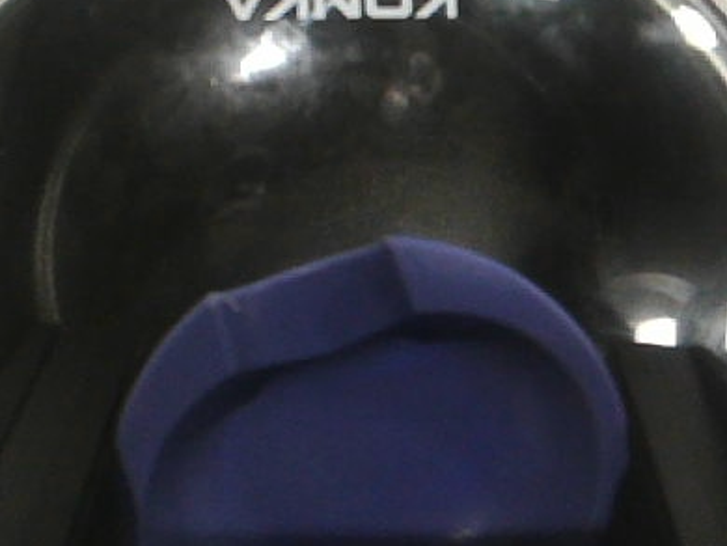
**Question:** Using depth, how far is the point at (411, 327) from the point at (99, 395)? A rough figure will do.
**Answer:** I get 34 millimetres.

**Question:** Which is the more faraway one, the point at (480, 0) or the point at (703, 526)?
**Answer:** the point at (480, 0)

**Question:** If I'm looking through this camera, how far away is the point at (99, 395)? A rough figure will do.
**Answer:** Roughly 100 millimetres.

**Question:** What's the range from the camera to the point at (13, 504)? A rough figure will do.
**Answer:** 86 millimetres, roughly.

**Question:** Quick one: depth of the point at (685, 487)? A rough figure will do.
**Answer:** That's 93 millimetres.

**Question:** Estimate the distance between the camera and the point at (411, 327). A rough figure will do.
**Answer:** Maybe 98 millimetres.

**Question:** Looking at this photo, what's the depth of the point at (673, 444)? A rough figure will do.
**Answer:** Estimated at 98 millimetres.

